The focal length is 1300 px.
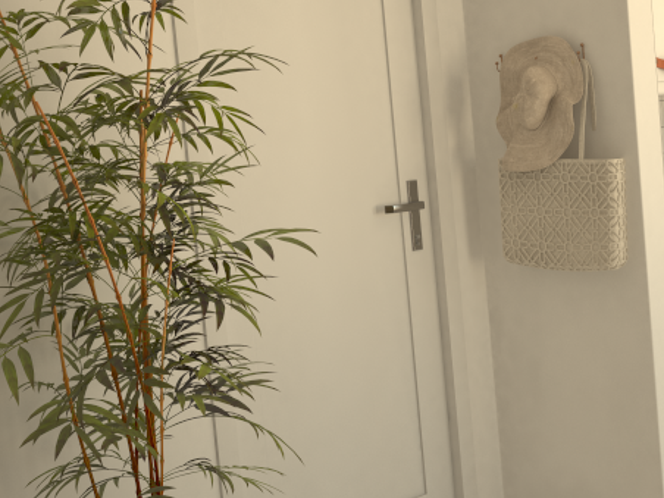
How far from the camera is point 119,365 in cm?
243

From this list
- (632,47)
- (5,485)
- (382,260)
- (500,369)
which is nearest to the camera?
(5,485)

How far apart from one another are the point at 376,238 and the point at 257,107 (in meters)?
0.56

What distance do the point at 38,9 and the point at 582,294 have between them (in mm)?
1722

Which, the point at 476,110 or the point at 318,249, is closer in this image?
the point at 318,249

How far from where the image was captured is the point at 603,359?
3754 millimetres

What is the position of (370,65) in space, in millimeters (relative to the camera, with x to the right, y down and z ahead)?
(114, -532, 3779)

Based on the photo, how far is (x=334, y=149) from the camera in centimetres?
368

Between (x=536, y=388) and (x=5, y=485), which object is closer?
(x=5, y=485)

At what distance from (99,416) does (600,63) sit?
1746 millimetres

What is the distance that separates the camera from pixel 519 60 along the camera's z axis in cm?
381

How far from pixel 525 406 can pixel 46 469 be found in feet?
5.14

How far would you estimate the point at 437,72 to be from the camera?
154 inches

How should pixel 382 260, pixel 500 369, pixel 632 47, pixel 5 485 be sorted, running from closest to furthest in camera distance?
pixel 5 485 < pixel 632 47 < pixel 382 260 < pixel 500 369

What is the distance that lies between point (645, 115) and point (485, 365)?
96 centimetres

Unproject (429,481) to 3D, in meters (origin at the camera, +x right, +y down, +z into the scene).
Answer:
(0.30, 0.70, 3.93)

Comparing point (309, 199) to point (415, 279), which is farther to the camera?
point (415, 279)

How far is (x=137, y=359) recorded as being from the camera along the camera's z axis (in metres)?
2.65

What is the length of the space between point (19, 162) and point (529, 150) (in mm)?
1699

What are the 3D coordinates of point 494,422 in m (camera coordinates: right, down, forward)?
(0.51, 0.55, 4.08)

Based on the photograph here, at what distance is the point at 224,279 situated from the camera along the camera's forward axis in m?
2.77

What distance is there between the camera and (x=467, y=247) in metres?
4.01

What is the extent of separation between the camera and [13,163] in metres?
2.49
